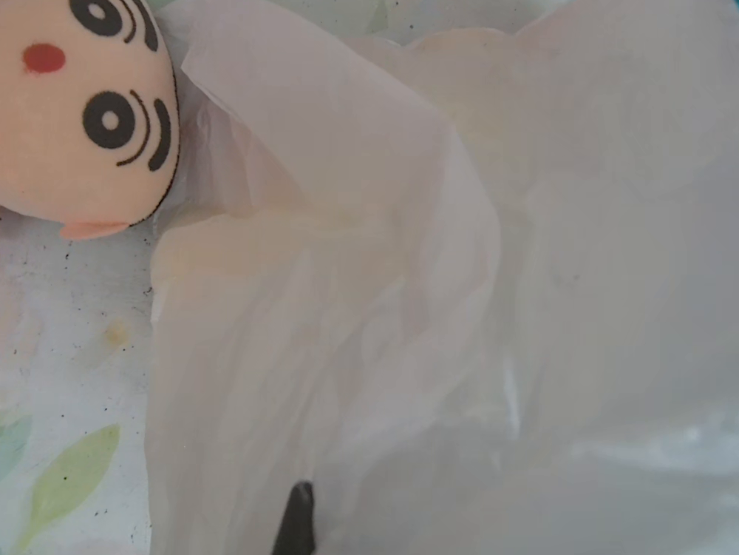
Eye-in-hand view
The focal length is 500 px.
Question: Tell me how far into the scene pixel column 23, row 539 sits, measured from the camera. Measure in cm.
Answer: 24.2 cm.

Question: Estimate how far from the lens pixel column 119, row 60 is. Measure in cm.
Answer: 19.4 cm.

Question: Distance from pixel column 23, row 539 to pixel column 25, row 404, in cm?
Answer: 6.1 cm.

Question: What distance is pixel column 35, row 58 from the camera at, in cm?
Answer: 17.5 cm.

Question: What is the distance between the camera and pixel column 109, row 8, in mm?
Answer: 194 mm.

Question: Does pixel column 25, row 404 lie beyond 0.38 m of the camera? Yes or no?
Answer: No.

